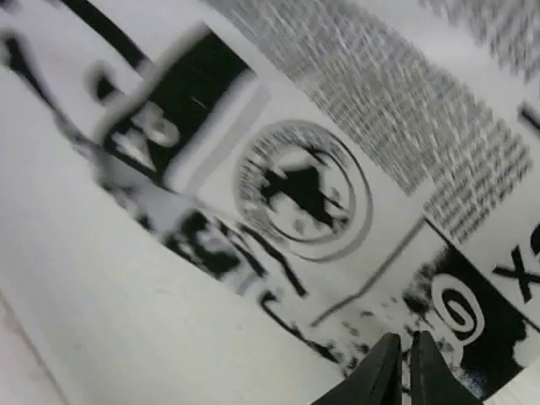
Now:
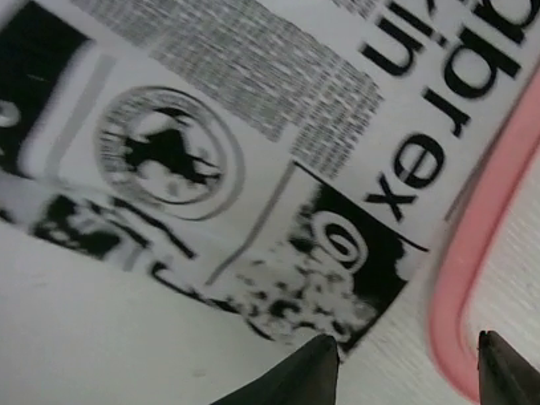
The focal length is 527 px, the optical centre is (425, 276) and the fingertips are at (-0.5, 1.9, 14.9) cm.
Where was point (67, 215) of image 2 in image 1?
[197, 231]
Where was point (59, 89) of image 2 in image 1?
[214, 114]
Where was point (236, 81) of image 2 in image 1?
[383, 128]
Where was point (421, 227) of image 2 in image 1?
out of view
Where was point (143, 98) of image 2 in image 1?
[290, 133]
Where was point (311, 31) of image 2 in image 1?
[468, 85]
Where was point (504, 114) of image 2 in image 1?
out of view
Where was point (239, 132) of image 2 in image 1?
[375, 179]
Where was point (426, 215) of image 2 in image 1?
out of view
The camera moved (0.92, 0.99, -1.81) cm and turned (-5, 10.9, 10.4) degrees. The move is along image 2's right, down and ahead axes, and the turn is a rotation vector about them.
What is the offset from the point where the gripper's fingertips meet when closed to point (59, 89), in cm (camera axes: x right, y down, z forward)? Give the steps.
Match in image 1: (214, 114)
Lens distortion: too large to triangulate
Depth ≈ 17.8 cm
Right of the camera ≈ -12.6 cm
Down from the camera ≈ -6.4 cm
Offset = (right, down, depth) − fingertips = (-12.6, -6.4, 17.8) − (-0.5, 1.9, 14.9) = (-12.1, -8.3, 2.9) cm
Would closing now pinch that exact spot? no
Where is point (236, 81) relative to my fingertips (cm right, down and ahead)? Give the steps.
Match in image 1: (383, 128)
Lens distortion: small
With the camera's turn undone = (383, 128) rotated by (5, -10.9, -10.4) degrees = (244, 90)
Shift in y = 90 − 81 = 9 px, too small to triangulate
Depth ≈ 17.8 cm
Right of the camera = (x − centre x) × depth ÷ focal length = (236 − 425) × 17.8 ÷ 527 = -6.4 cm
Down from the camera = (y − centre y) × depth ÷ focal length = (81 − 276) × 17.8 ÷ 527 = -6.6 cm
Offset = (right, down, depth) − fingertips = (-6.4, -6.6, 17.8) − (-0.5, 1.9, 14.9) = (-5.9, -8.5, 2.9) cm
Would closing now pinch that exact spot? no
